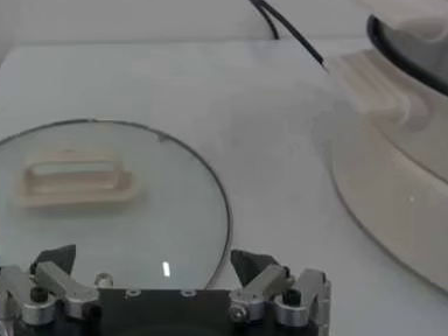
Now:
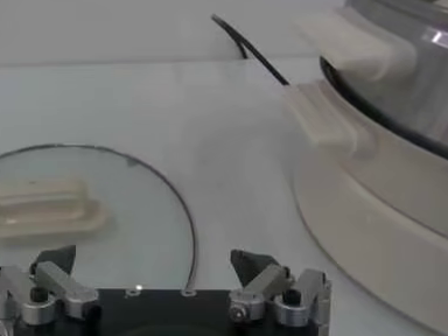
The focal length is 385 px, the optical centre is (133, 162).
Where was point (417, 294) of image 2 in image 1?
out of view
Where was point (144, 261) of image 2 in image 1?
[177, 234]
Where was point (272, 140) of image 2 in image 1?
[307, 119]
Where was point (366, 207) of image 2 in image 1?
[414, 181]
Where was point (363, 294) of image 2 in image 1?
[405, 273]
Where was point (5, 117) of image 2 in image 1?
[35, 92]
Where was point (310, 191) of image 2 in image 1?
[350, 168]
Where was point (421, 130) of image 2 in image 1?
out of view
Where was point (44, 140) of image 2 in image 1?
[75, 115]
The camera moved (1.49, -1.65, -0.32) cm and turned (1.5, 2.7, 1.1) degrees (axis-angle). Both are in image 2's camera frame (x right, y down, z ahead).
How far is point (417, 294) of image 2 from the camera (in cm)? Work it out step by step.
Same point in image 1: out of view, so can't triangulate
Depth ≈ 27.6 cm
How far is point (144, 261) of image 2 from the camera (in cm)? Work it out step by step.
Same point in image 1: (177, 234)
Lens distortion: small
Corrected for the turn = (177, 234) rotated by (-1.5, -2.7, -1.1) degrees = (160, 243)
Disparity in y = 243 - 261 = -18 px
Pixels from centre = 243 - 162 = 81 px
Depth = (focal length · move down - pixels from centre · move ahead) / disparity = (385 · (-1.65) - 81 · (-0.32)) / (-18) = (-635.25 - (-25.92)) / (-18) = -609.33 / (-18) = 33.9 cm
